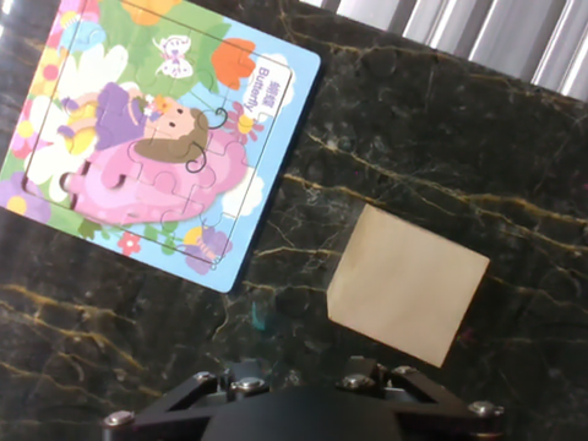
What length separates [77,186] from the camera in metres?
0.33

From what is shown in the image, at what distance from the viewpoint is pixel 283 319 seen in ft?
1.09

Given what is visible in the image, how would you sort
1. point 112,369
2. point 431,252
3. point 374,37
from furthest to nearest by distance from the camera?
1. point 112,369
2. point 374,37
3. point 431,252

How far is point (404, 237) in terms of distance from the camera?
26.3 centimetres

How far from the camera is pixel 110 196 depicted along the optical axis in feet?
1.07

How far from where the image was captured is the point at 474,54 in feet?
1.03

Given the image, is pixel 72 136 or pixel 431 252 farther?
pixel 72 136

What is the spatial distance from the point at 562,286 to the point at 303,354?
15.8 centimetres

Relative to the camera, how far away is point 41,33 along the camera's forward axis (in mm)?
323

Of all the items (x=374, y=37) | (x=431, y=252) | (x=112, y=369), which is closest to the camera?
(x=431, y=252)

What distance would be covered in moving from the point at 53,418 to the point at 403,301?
22.7cm

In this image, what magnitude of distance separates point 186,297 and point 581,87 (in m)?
0.26

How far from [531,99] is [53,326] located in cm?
31.0

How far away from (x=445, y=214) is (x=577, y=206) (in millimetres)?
76

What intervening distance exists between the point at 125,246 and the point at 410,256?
16.7cm

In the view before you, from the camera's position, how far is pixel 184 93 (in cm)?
31.8

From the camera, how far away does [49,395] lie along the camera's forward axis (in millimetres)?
341

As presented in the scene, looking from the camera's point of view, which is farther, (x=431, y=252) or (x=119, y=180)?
(x=119, y=180)

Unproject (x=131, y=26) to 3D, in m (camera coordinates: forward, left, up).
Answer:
(0.317, 0.092, 0.110)

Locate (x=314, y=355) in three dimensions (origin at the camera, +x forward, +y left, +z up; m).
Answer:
(0.332, -0.012, -0.081)

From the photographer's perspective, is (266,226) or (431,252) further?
(266,226)

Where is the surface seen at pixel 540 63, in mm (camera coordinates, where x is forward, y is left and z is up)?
(314, -142, 90)

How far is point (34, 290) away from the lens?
0.34 meters
